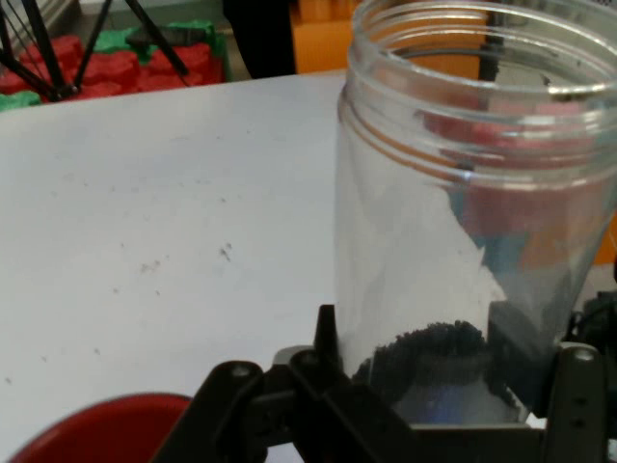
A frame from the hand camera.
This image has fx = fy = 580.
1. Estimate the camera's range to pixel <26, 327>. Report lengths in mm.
About 496 millimeters
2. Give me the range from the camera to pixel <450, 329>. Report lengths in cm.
About 13.0 centimeters
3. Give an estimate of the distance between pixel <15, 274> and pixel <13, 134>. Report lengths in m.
About 0.325 meters
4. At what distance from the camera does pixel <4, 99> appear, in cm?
About 102.1 centimeters
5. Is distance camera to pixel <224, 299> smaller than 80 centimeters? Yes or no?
Yes
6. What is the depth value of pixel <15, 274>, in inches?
About 21.8 inches
